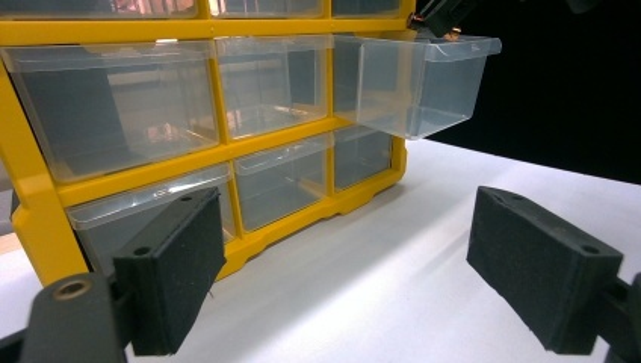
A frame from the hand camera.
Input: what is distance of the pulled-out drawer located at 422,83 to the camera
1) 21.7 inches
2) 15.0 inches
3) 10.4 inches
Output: 3)
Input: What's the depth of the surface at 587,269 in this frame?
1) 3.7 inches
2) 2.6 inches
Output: 2)
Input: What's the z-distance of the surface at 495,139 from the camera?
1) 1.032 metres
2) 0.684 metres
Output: 1)
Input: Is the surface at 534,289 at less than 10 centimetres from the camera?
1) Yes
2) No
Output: 1)
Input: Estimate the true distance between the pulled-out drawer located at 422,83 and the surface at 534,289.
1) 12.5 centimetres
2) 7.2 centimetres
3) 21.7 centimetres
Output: 3)
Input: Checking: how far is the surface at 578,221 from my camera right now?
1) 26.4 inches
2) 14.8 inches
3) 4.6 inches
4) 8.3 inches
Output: 2)
